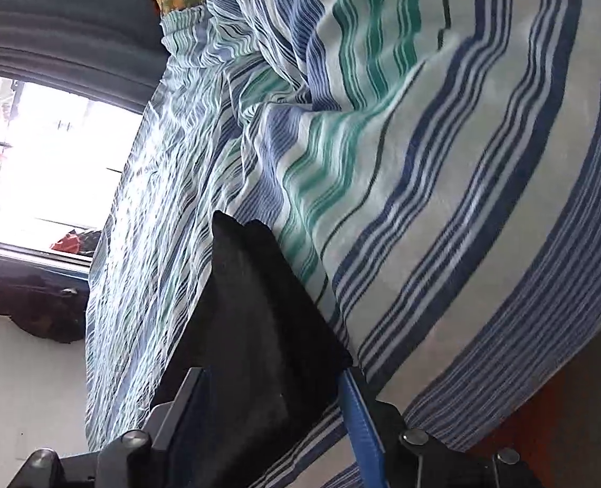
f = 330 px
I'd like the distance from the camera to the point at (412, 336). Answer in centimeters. roughly 10.9 centimeters
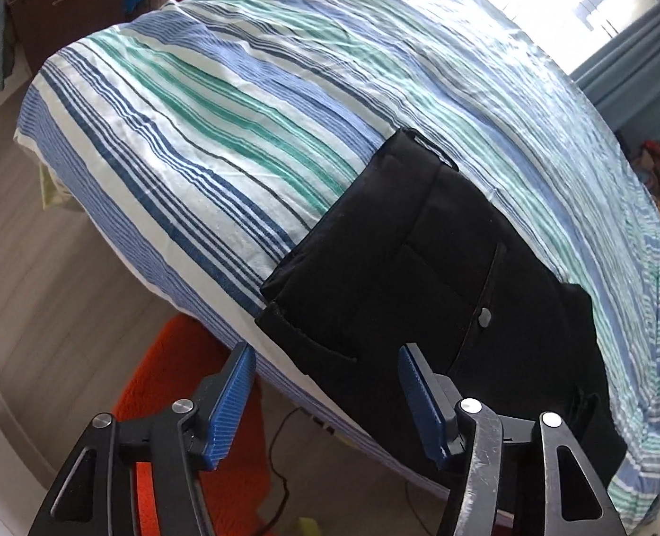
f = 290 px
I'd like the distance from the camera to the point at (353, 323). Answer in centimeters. roughly 12.5 centimeters
